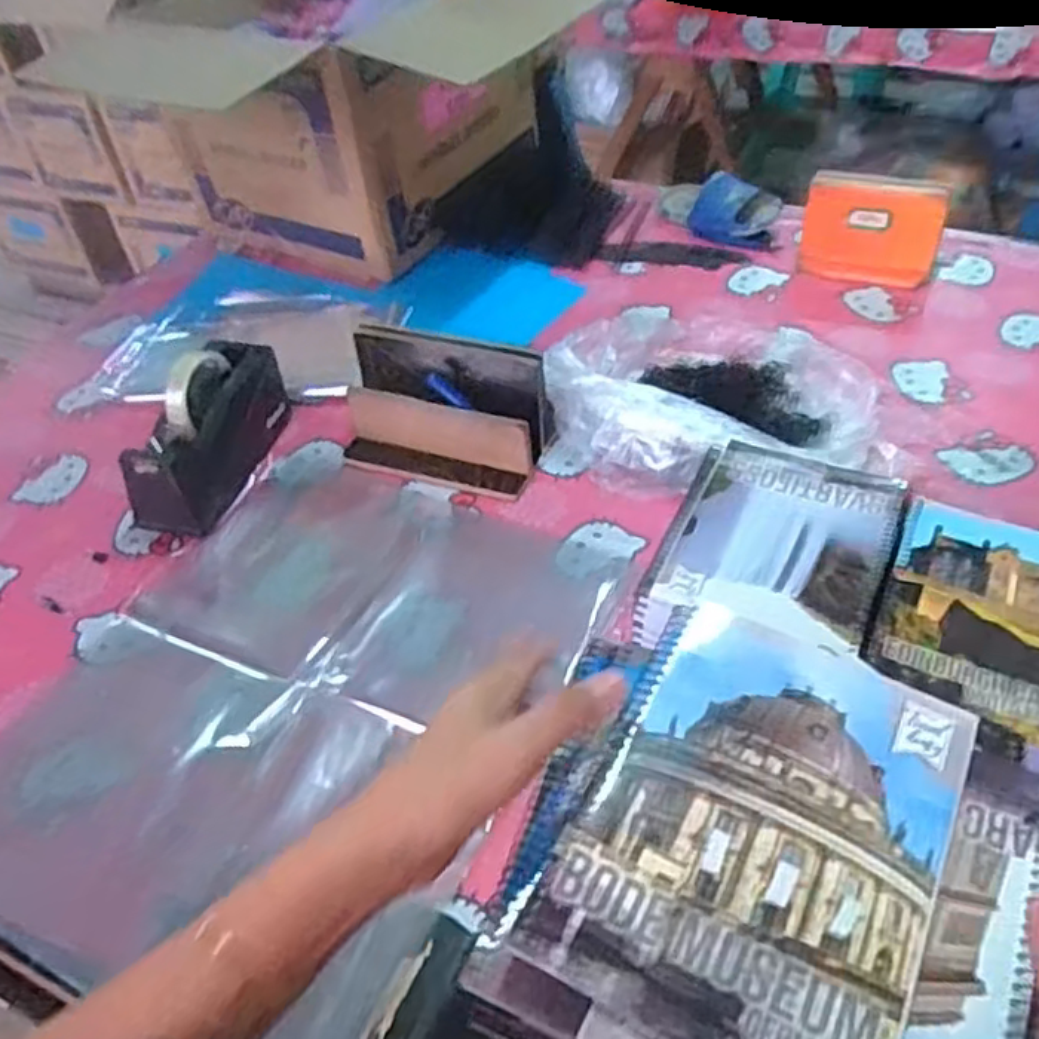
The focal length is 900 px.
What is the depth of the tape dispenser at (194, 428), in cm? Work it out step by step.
Edge pixels: (262, 344), (145, 530)
Actual size ≈ 21.5 cm
Apparent size = sqrt((262 - 145)^2 + (530 - 344)^2) = 220 px
Depth = focal length * actual size / apparent size = 900 * 21.5 / 220 = 88.0 cm
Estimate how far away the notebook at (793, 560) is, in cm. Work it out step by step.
Edge pixels: (676, 514), (888, 571)
Actual size ≈ 16.7 cm
Apparent size = sqrt((888 - 676)^2 + (571 - 514)^2) = 220 px
Depth = focal length * actual size / apparent size = 900 * 16.7 / 220 = 68.3 cm
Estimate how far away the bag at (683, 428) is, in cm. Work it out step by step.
Edge pixels: (551, 409), (874, 380)
Actual size ≈ 33.0 cm
Apparent size = sqrt((874 - 551)^2 + (409 - 380)^2) = 324 px
Depth = focal length * actual size / apparent size = 900 * 33.0 / 324 = 91.7 cm
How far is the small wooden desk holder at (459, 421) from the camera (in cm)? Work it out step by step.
Edge pixels: (348, 395), (551, 430)
Actual size ≈ 20.4 cm
Apparent size = sqrt((551 - 348)^2 + (430 - 395)^2) = 206 px
Depth = focal length * actual size / apparent size = 900 * 20.4 / 206 = 89.1 cm
